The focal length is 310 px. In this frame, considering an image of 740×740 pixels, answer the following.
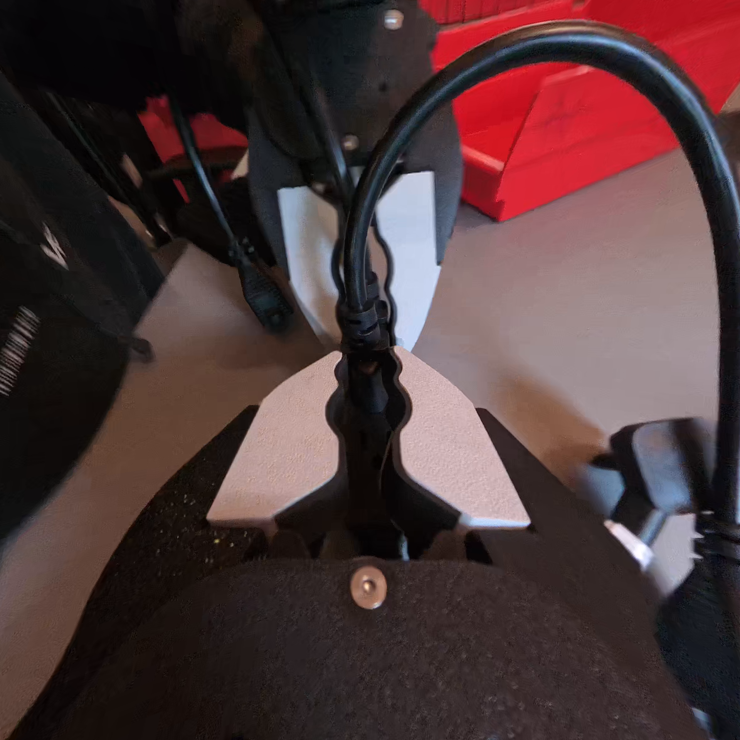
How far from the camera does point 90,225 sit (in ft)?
0.747

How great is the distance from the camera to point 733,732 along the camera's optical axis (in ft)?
0.281

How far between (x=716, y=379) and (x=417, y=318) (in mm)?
175

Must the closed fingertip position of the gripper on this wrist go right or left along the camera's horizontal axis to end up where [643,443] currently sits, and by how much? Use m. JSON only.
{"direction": "right", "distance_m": 0.104}

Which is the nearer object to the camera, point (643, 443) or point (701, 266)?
point (643, 443)

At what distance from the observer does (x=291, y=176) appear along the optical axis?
0.461 ft

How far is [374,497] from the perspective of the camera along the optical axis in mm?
161

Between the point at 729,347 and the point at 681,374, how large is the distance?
12.0cm

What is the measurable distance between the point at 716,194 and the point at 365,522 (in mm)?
170

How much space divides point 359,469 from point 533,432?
0.322 feet

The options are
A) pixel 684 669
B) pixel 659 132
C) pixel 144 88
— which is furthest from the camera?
pixel 659 132

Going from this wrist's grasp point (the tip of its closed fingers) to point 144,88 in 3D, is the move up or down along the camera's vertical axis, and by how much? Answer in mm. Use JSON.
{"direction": "up", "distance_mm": 219}

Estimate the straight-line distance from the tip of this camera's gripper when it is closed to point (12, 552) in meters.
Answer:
0.225

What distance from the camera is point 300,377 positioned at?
106mm

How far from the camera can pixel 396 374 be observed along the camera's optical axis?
0.108 meters

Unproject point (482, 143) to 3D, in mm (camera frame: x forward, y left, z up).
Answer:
(395, -143, 288)

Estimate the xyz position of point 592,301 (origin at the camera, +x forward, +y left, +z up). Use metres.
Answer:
(0.222, -0.159, 0.049)

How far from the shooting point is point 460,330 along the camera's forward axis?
22.1 cm

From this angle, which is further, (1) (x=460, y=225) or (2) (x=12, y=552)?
(1) (x=460, y=225)

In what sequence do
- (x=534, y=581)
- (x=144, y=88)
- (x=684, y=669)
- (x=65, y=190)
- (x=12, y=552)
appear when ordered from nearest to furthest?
(x=534, y=581)
(x=684, y=669)
(x=12, y=552)
(x=65, y=190)
(x=144, y=88)

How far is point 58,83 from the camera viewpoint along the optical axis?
0.246 m

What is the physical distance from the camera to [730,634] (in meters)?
0.092

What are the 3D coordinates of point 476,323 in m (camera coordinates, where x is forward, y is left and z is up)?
(0.224, -0.077, 0.034)

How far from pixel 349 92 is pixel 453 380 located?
5.99 inches

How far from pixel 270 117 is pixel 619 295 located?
0.244 metres

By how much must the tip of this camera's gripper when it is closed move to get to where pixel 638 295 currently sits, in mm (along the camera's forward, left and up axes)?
(75, -190, 44)
